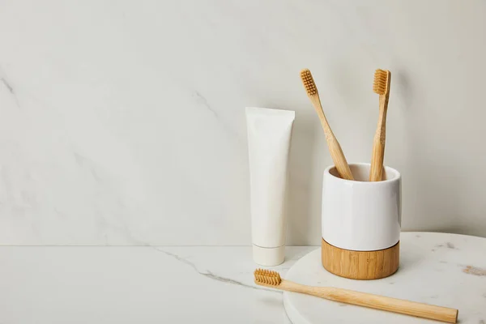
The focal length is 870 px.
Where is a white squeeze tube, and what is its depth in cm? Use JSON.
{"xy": [269, 181], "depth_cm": 86.2}
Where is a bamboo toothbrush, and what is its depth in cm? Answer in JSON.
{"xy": [326, 126], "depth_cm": 83.5}
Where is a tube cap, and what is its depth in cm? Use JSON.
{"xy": [269, 255], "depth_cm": 88.2}
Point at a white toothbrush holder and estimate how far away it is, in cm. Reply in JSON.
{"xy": [361, 223], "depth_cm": 80.1}
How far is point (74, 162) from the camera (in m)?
0.913
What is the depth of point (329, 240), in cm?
82.3
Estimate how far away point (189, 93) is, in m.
0.889
